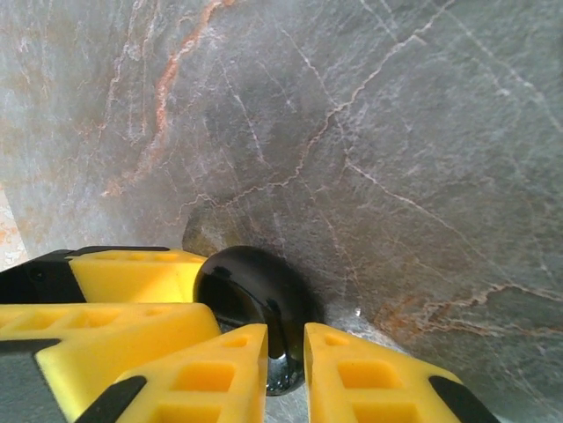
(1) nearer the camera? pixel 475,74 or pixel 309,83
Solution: Pixel 475,74
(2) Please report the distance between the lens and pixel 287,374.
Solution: 98 millimetres
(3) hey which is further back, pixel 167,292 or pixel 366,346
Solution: Pixel 167,292
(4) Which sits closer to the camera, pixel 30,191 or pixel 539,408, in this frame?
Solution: Pixel 539,408
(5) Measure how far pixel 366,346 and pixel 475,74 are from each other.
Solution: 58 millimetres
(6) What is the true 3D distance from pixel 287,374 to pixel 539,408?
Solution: 59 millimetres
